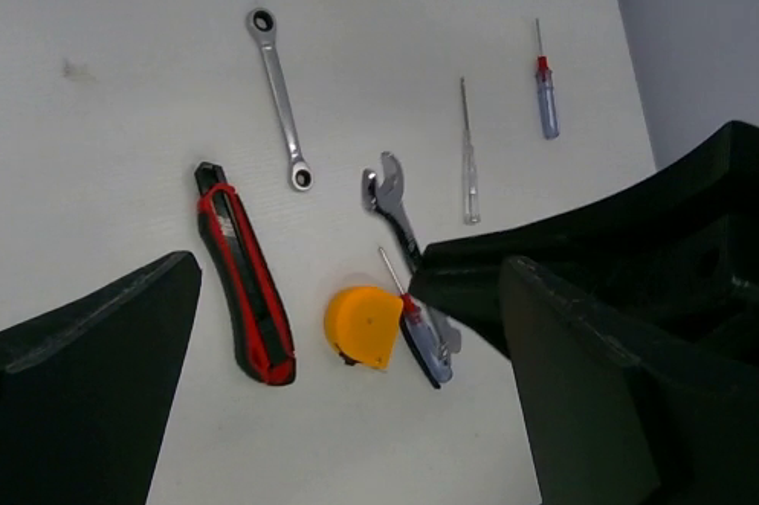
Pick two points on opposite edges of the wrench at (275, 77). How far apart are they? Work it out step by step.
True size ≈ 13.7 cm
Edge pixels: (257, 10), (307, 190)
Size in pixels = √((307 - 257)² + (190 - 10)²) = 187 px
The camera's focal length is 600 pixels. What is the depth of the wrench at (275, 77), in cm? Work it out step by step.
Distance from the camera = focal length · true size / size in pixels = 600 · 13.7 / 187 = 44.0 cm
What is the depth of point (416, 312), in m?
0.478
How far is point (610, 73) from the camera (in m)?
0.686
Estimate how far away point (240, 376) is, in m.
0.402
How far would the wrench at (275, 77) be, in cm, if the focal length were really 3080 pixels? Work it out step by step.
Distance from the camera = focal length · true size / size in pixels = 3080 · 13.7 / 187 = 225.6 cm
